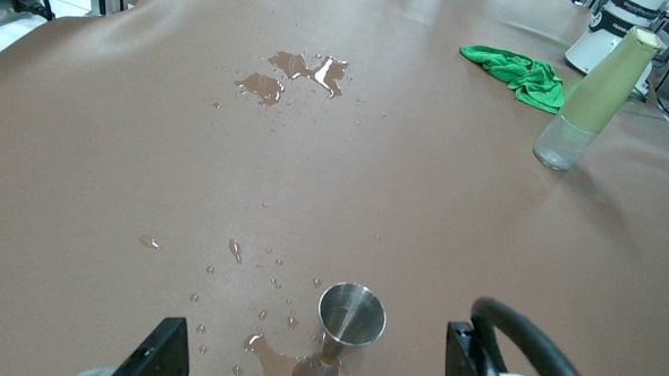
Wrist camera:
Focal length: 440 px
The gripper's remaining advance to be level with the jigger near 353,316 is 152 millimeters.
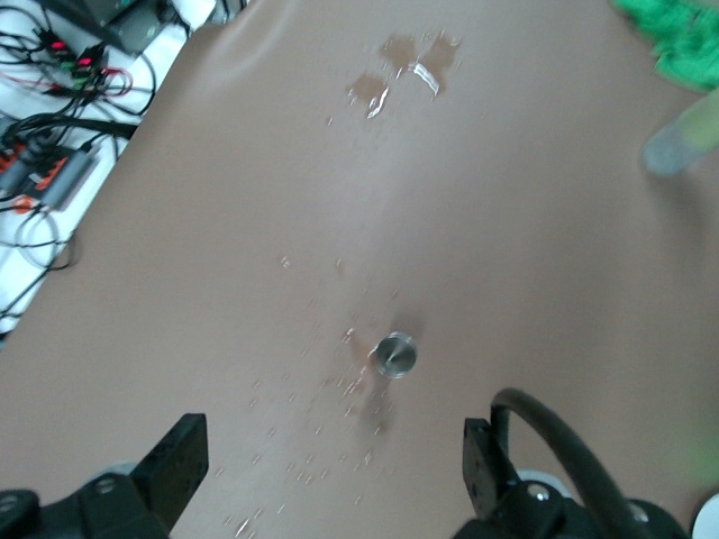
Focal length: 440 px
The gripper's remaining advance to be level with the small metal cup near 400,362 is 343 millimeters.
